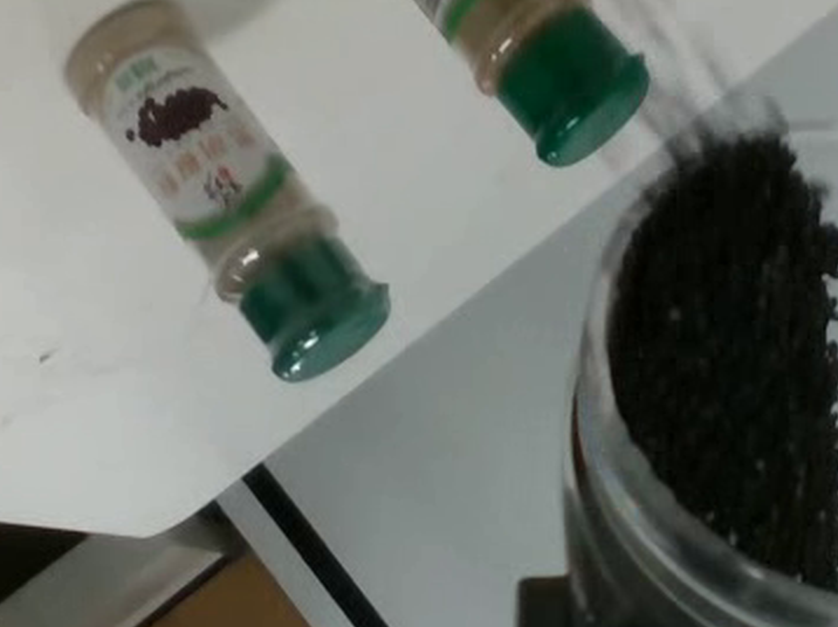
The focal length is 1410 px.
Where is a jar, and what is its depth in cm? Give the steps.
Position in the image: (139, 73)
Edge pixels: (102, 19), (349, 354)
Size in the image = √((349 − 102)² + (354 − 19)²) = 416 px
Real size ≈ 10.6 cm
Depth = focal length × real size ÷ size in the image = 1410 × 10.6 ÷ 416 = 35.9 cm
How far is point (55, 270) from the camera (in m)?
0.465
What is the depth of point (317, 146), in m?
0.516
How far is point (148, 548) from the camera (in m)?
1.149
